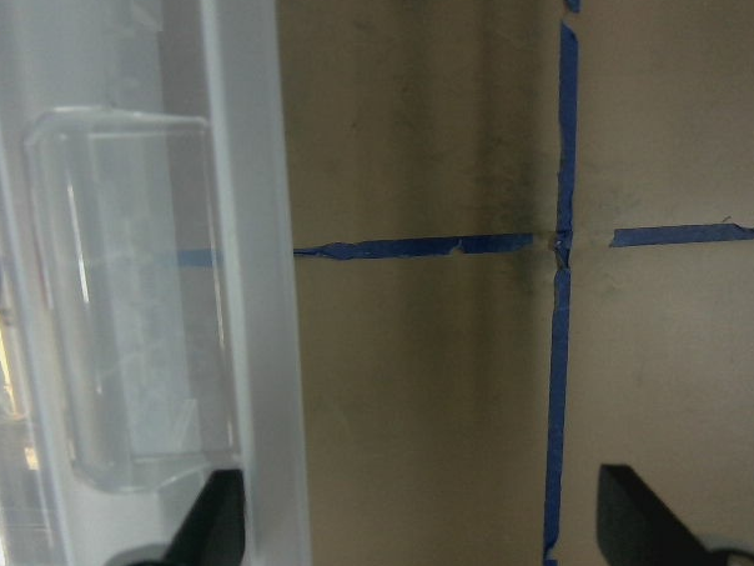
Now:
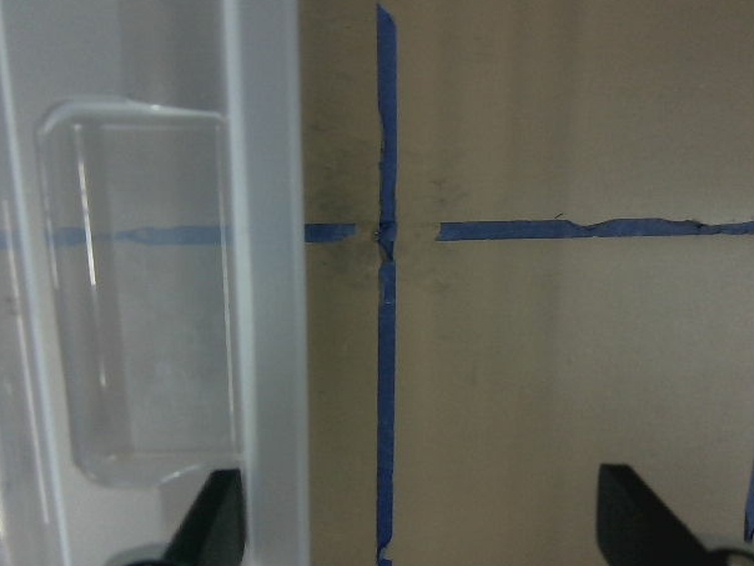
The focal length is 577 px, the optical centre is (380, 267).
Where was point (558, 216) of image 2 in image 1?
[725, 220]
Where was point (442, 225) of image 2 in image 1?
[616, 232]
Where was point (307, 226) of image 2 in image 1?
[488, 237]
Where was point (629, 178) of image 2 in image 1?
out of view
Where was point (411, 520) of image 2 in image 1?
[577, 520]
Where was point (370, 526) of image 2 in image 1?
[537, 527]
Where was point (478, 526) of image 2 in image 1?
hidden
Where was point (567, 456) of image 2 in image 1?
[727, 453]
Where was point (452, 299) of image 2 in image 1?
[623, 303]
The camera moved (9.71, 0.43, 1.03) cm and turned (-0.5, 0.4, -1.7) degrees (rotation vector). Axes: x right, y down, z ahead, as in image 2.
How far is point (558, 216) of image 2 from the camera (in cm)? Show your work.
Match in image 1: (725, 220)
Lens distortion: small
Corrected for the turn = (725, 220) rotated by (0.5, -0.4, 1.7) degrees = (721, 225)
Disparity in x = 721 - 558 = 163 px
Pixels from centre = 721 - 380 = 341 px
Depth = (focal length × move right - pixels from centre × move ahead) / disparity = (577 × 9.71 - 341 × 1.03) / 163 = (5602.67 - 351.23) / 163 = 5251.44 / 163 = 32.2 cm
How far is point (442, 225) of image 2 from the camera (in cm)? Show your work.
Match in image 1: (616, 232)
Lens distortion: small
Corrected for the turn = (616, 232) rotated by (0.5, -0.4, 1.7) degrees = (612, 234)
Disparity in x = 612 - 442 = 170 px
Pixels from centre = 612 - 380 = 232 px
Depth = (focal length × move right - pixels from centre × move ahead) / disparity = (577 × 9.71 - 232 × 1.03) / 170 = (5602.67 - 238.96) / 170 = 5363.71 / 170 = 31.6 cm
